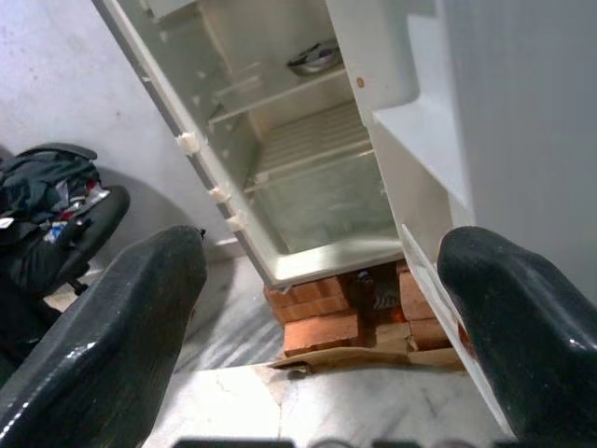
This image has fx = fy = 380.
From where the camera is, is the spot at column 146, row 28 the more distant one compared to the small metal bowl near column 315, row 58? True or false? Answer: false
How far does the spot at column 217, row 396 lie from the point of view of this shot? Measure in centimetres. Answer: 107.2
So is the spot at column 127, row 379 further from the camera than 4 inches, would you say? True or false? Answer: false
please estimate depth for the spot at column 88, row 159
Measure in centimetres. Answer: 118.8
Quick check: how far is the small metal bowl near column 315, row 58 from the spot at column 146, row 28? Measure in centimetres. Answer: 31.9
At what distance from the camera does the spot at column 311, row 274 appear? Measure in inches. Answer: 37.5
